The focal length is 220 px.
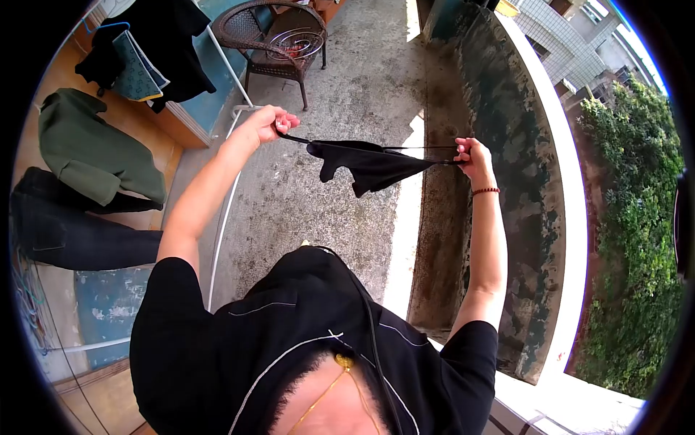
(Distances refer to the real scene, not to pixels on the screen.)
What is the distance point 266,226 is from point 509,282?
56.44 inches

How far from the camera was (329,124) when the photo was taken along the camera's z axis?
4.839 feet

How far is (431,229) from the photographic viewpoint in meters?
1.456

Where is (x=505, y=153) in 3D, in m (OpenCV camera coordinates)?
(0.893, -0.421, 1.016)

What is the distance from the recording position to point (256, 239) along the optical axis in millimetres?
1344

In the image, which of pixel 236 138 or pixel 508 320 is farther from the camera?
pixel 508 320

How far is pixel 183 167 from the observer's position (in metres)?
1.328

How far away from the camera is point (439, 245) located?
145.5 cm

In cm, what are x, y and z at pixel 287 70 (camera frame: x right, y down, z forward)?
(-40.2, -97.5, 111.0)

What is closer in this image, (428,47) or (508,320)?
(508,320)

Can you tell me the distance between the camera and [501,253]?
32.1cm

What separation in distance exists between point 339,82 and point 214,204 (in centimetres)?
169.8

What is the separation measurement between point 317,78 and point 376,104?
1.787 ft

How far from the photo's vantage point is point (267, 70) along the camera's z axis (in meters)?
1.130

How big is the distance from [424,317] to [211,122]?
2106mm

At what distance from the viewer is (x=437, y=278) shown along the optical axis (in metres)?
1.430

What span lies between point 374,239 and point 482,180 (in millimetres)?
1075

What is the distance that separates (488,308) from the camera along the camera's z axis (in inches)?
11.04

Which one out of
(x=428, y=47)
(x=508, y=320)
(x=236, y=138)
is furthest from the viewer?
(x=428, y=47)

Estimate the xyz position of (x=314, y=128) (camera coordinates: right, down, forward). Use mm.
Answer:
(-262, -684, 1459)

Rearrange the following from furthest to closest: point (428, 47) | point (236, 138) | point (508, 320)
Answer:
point (428, 47)
point (508, 320)
point (236, 138)

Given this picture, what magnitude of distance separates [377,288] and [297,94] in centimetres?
153.8
